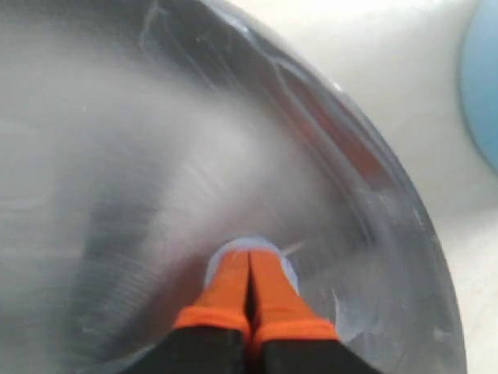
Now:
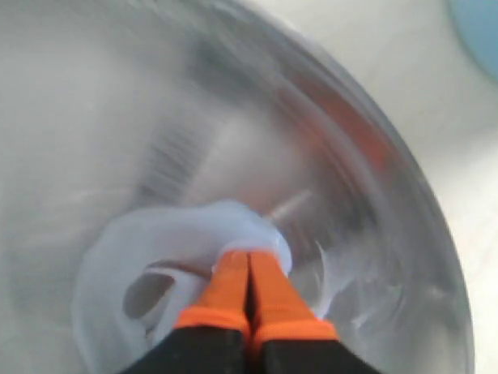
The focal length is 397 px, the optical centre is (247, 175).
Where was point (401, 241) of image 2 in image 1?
[408, 300]
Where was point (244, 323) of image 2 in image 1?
on the gripper
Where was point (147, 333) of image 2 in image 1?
hidden
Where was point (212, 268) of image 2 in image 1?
hidden
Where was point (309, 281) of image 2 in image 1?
hidden
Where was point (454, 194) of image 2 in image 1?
[456, 263]
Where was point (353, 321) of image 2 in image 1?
hidden
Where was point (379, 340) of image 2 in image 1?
out of view
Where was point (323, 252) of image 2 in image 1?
[339, 300]
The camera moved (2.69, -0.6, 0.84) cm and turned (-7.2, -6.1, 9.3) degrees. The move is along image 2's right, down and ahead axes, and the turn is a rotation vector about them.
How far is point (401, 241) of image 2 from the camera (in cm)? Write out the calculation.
In image 1: (408, 300)
Lens distortion: small
Corrected for the turn = (408, 300) rotated by (7.2, 6.1, -9.3) degrees = (469, 221)
Parallax in x = 469 - 401 = 68 px
Pixels from centre = 469 - 247 = 222 px
Depth = (focal length · move right - pixels from centre · move ahead) / parallax = (397 · 2.69 - 222 · 0.84) / 68 = (1067.93 - 186.48) / 68 = 881.45 / 68 = 13.0 cm
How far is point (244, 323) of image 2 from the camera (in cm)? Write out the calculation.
In image 1: it moves with the camera, so can't triangulate
Depth ≈ 7.9 cm
